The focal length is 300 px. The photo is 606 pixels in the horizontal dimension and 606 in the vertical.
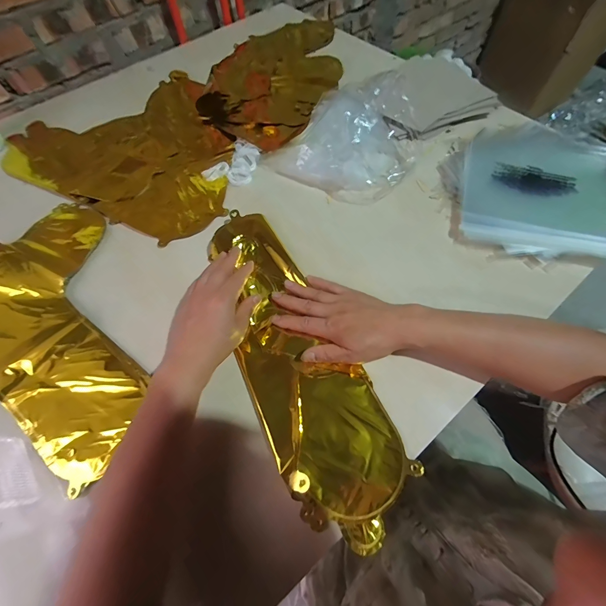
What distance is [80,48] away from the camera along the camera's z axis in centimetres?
70.9

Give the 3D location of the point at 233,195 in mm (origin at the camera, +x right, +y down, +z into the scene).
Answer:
(-117, -180, 500)

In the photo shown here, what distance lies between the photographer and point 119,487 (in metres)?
0.267

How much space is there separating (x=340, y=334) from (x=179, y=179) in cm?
40.4

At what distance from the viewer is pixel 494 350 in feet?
1.041

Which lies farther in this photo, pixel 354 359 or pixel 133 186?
pixel 133 186

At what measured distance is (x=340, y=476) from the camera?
31.2cm

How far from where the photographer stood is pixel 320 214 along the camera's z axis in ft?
1.590

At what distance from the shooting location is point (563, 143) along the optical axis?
0.500m

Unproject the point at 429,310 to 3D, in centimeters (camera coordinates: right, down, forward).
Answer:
(14.5, 0.8, 34.5)

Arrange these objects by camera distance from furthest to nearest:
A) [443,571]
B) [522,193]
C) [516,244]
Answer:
[522,193] → [516,244] → [443,571]

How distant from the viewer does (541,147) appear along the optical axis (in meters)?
0.496

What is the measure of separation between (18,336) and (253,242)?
332mm

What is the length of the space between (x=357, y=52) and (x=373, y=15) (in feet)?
2.344

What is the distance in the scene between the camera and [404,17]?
1279mm

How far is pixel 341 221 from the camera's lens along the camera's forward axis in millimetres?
476

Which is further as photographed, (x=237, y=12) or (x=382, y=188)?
(x=237, y=12)

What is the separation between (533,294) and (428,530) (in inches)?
12.19

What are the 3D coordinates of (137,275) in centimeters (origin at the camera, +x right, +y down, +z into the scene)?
(-23.6, -3.9, 42.9)

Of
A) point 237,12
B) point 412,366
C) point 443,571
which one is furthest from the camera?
point 237,12

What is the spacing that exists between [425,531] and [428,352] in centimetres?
18.9

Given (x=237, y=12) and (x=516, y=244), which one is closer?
(x=516, y=244)

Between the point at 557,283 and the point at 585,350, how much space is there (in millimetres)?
137
